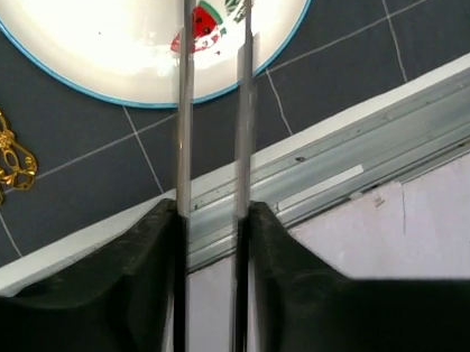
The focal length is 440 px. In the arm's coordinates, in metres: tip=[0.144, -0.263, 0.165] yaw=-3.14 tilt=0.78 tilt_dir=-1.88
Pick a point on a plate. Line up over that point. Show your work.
Plate: at (103, 34)
Going straight down, the gripper lands at: (157, 153)
Offset right in the image: about -0.032 m
Offset up in the image: about 0.075 m
Image right, in the arm's axes = (cos(yaw), sin(yaw)) = (cos(-3.14), sin(-3.14)) = (-1.000, -0.002)
Image up, in the arm's axes = (-sin(yaw), cos(yaw)) = (0.002, -1.000)
Move = offset right * image right + offset up * image up = -0.032 * (-1.000, -0.002) + 0.075 * (0.002, -1.000) = (0.032, -0.075) m
New position = tip + move = (0.144, -0.263) + (0.032, -0.075) = (0.176, -0.338) m
Length of the move = sqrt(0.032^2 + (-0.075)^2) = 0.082 m
Lined up before moving (within 0.02 m)? 0.082 >= 0.02, so no
